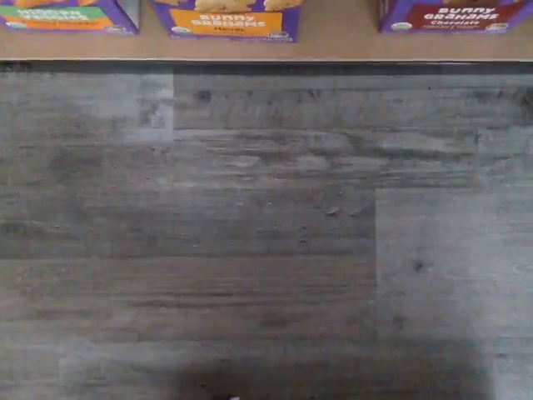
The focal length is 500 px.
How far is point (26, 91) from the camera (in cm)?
62.0
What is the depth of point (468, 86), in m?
0.622
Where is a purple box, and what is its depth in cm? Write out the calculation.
Location: (234, 20)
Edge pixels: (161, 21), (298, 21)
Span in the image = 298 - 161 = 137 px
Physical span ≈ 13.5 cm
Depth = focal length · physical span / span in the image = 500 · 13.5 / 137 = 49.3 cm
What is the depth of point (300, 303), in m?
0.616
